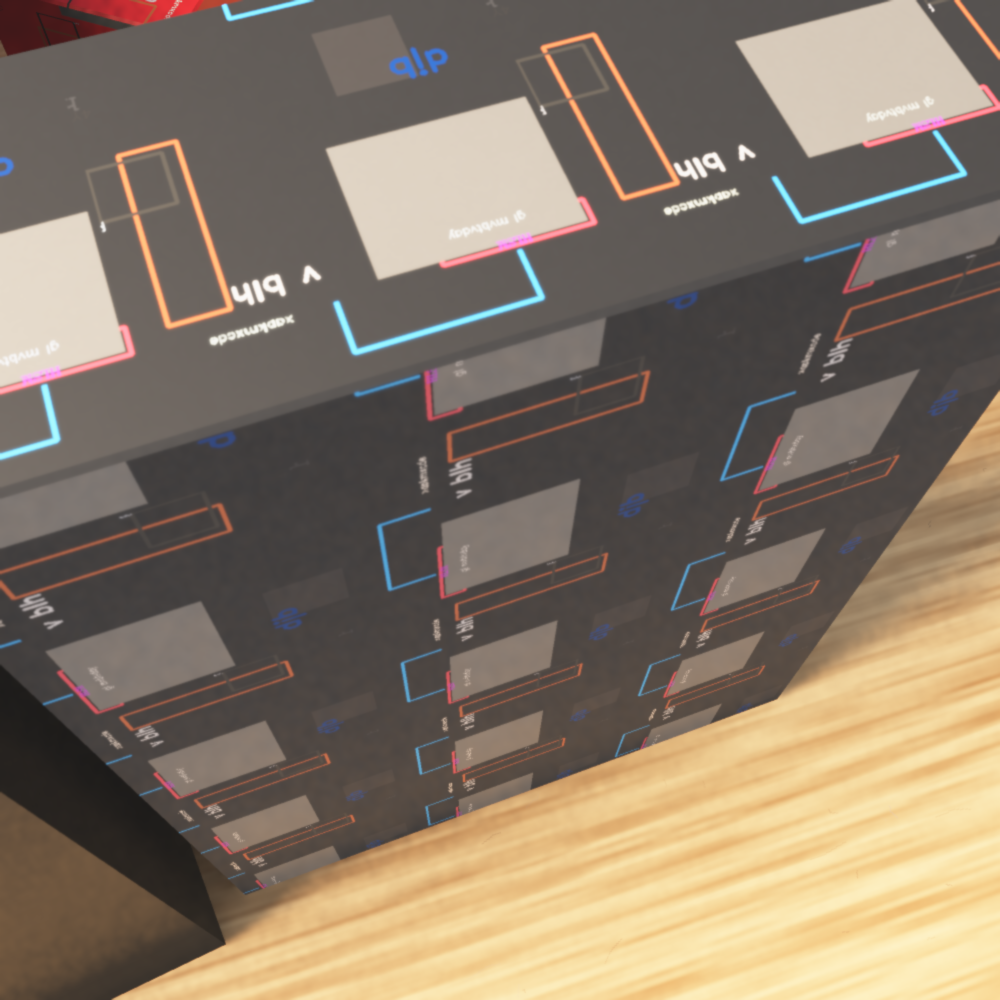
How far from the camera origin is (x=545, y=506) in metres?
0.17

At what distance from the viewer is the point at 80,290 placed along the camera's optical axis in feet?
0.43

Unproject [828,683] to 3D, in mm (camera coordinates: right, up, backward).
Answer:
(93, -52, -343)

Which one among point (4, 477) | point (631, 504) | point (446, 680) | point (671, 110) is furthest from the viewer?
point (446, 680)

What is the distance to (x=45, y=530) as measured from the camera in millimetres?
130

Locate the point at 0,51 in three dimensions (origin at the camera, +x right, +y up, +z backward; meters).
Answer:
(-0.187, 0.168, -0.450)

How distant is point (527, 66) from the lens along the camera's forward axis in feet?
0.49

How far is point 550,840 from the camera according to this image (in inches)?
12.65

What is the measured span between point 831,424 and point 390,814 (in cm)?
16.2

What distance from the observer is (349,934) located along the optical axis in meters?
0.31

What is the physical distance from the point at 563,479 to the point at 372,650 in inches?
1.96

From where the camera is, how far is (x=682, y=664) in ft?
0.89

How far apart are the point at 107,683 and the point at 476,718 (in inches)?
3.80

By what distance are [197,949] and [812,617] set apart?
0.559 ft

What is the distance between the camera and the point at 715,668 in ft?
0.93

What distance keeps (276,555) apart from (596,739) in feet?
0.55

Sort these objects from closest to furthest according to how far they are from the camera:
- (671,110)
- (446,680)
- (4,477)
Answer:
(4,477) < (671,110) < (446,680)

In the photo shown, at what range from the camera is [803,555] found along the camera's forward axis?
0.23 metres

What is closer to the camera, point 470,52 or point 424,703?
point 470,52

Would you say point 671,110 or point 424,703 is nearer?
point 671,110

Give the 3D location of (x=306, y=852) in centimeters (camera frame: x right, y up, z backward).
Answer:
(-4.8, -8.7, -29.7)

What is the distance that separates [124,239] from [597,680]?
153mm

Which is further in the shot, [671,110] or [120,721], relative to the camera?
[120,721]
